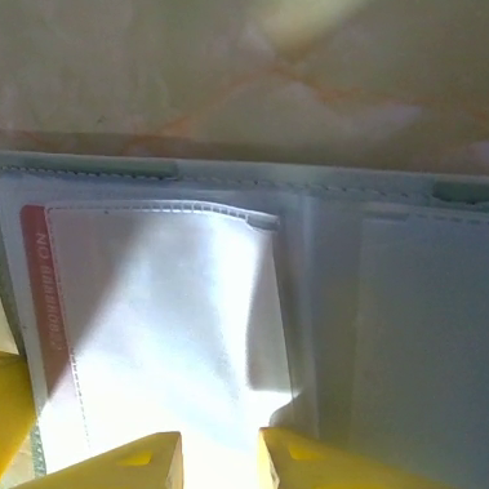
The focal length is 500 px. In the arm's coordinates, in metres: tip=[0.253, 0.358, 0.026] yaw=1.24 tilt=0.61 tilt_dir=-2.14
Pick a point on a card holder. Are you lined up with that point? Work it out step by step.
Card holder: pixel (467, 334)
Going straight down, the gripper lands at: (243, 431)
Offset right in the picture ≈ 0.036 m
Offset up in the picture ≈ 0.030 m
Picture right, in the arm's axes = (cos(yaw), sin(yaw)) = (cos(1.24), sin(1.24)) = (0.325, 0.946)
Picture up, in the arm's axes = (-sin(yaw), cos(yaw)) = (-0.946, 0.325)
Move = offset right * picture right + offset up * picture up = 0.036 * (0.325, 0.946) + 0.030 * (-0.946, 0.325) = (-0.017, 0.044) m
New position = tip + move = (0.253, 0.358) + (-0.017, 0.044) = (0.236, 0.402) m
Length of the move = sqrt((-0.017)^2 + 0.044^2) = 0.047 m
Lined up (within 0.02 m)? 0.047 >= 0.02, so no
